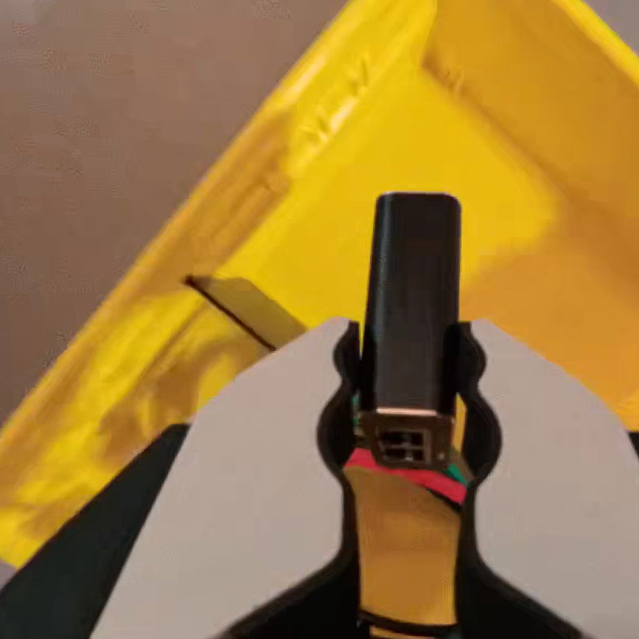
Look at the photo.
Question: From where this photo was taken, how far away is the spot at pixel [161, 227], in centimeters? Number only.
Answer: 29.7

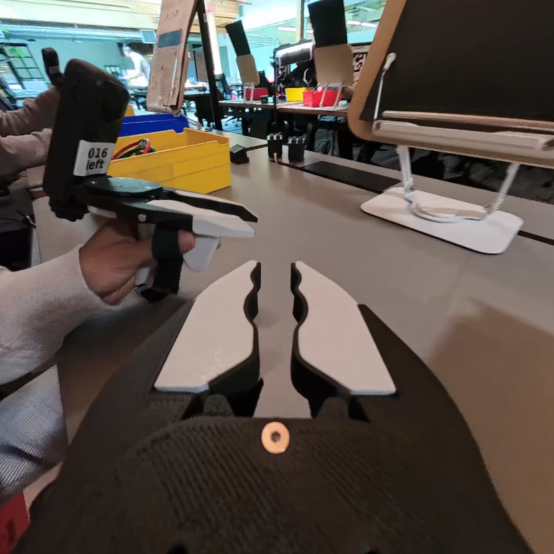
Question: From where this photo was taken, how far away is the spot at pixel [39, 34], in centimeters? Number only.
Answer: 408.7

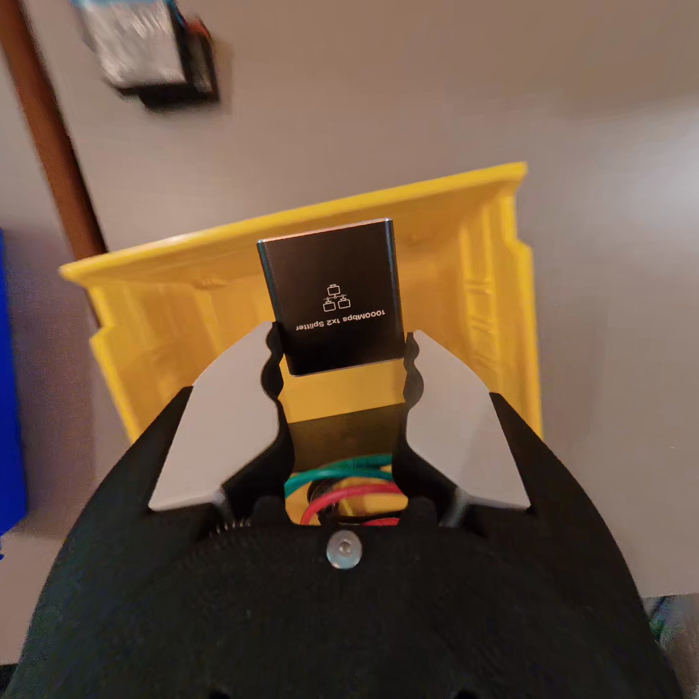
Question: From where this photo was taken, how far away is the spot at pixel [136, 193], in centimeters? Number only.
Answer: 22.3

